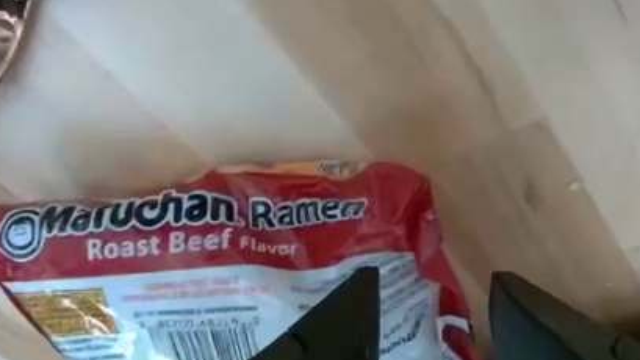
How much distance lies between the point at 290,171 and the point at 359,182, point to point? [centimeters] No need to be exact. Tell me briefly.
2 cm or so.
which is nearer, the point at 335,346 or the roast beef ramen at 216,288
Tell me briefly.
The point at 335,346 is closer to the camera.
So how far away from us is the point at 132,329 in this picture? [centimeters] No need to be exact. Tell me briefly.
I'd say 14 cm.
